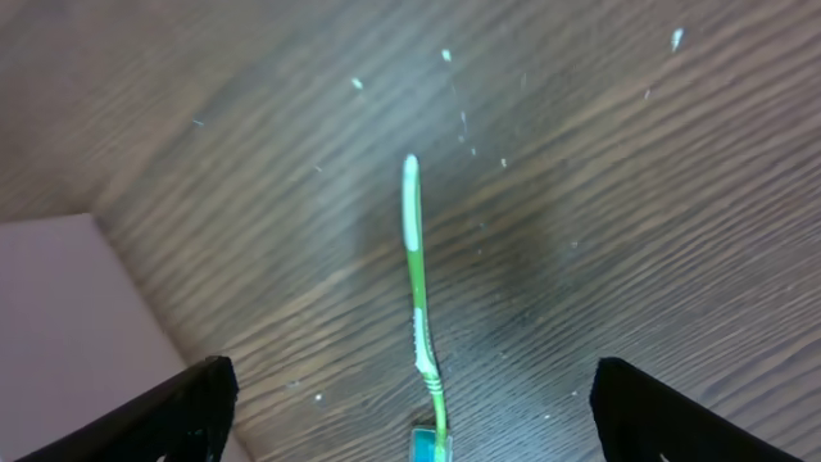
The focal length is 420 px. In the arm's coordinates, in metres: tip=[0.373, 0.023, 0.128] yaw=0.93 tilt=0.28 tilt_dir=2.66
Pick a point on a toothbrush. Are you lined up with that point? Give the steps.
Toothbrush: at (412, 196)
Going straight down, the gripper lands at: (419, 257)
Offset right in the picture ≈ -0.004 m
Offset up in the picture ≈ 0.032 m
Picture right, in the arm's axes = (cos(yaw), sin(yaw)) = (cos(0.93), sin(0.93)) = (0.598, 0.802)
Picture up, in the arm's axes = (-sin(yaw), cos(yaw)) = (-0.802, 0.598)
Move = offset right × picture right + offset up × picture up = -0.004 × (0.598, 0.802) + 0.032 × (-0.802, 0.598) = (-0.028, 0.016) m
Goal = tip + move = (0.373, 0.023) + (-0.028, 0.016) = (0.345, 0.039) m
Distance to move = √((-0.028)² + 0.016²) = 0.032 m
Lined up (within 0.02 m)? 0.032 ≥ 0.02, so no
